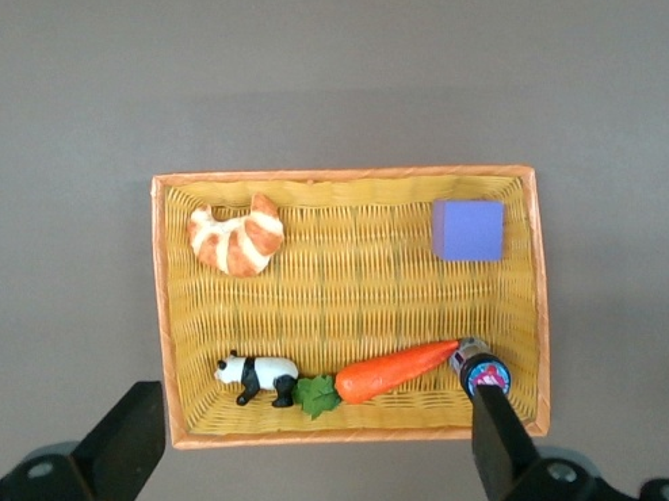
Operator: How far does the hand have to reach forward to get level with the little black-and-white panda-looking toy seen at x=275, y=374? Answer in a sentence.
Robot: Depth-wise, along the approach, the little black-and-white panda-looking toy seen at x=275, y=374 lies in front of the fingers by 39 centimeters.
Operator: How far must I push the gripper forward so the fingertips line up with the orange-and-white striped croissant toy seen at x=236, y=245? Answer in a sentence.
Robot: The approach-axis offset between the TCP and the orange-and-white striped croissant toy seen at x=236, y=245 is 38 centimeters.
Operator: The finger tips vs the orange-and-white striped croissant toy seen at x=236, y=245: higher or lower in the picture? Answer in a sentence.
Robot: The finger tips are lower in the picture.
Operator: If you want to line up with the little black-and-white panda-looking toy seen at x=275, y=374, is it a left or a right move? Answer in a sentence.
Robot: From the hand's current position, the little black-and-white panda-looking toy seen at x=275, y=374 is to the left.
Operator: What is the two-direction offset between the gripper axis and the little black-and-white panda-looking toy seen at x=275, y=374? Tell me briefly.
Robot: It's 7 centimeters to the left and 14 centimeters down.
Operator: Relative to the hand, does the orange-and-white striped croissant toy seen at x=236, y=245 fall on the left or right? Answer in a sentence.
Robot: With respect to the fingers, the orange-and-white striped croissant toy seen at x=236, y=245 is located on the left.
